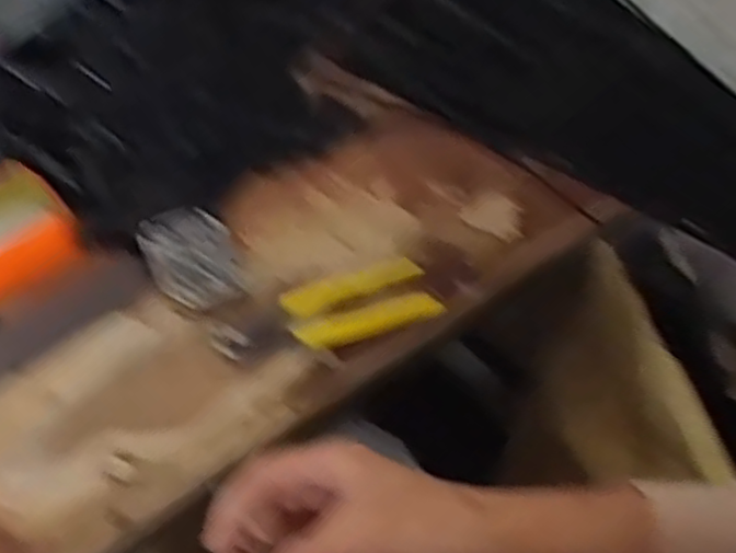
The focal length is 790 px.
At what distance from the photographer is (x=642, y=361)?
0.666m

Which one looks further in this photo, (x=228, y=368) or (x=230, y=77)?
(x=230, y=77)

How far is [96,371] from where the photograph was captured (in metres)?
0.568

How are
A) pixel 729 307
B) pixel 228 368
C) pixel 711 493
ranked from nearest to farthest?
pixel 711 493 → pixel 228 368 → pixel 729 307

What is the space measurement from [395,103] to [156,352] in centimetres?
33.3

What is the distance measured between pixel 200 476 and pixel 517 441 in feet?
1.289

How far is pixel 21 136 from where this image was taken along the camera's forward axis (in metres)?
0.656

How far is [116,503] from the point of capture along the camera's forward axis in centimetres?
51.0

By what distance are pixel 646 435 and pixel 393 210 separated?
288 mm

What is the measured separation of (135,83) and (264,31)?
0.490 ft

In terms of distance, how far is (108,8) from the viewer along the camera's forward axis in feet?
2.398

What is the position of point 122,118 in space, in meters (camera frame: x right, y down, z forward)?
(-0.213, -0.137, 0.685)

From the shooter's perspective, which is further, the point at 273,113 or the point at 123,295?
the point at 273,113

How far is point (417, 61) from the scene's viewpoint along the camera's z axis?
74.8cm

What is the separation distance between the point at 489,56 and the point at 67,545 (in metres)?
0.533

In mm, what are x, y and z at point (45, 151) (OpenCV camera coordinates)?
(-269, -104, 657)

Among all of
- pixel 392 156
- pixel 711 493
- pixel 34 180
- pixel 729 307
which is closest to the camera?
pixel 711 493

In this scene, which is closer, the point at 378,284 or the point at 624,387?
the point at 378,284

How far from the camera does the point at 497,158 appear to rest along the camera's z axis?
71.0cm

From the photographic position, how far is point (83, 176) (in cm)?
65.1

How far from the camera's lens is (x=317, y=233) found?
0.655 m

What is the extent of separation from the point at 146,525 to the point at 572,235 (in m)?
0.399

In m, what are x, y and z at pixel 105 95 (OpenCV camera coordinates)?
(-0.231, -0.159, 0.697)
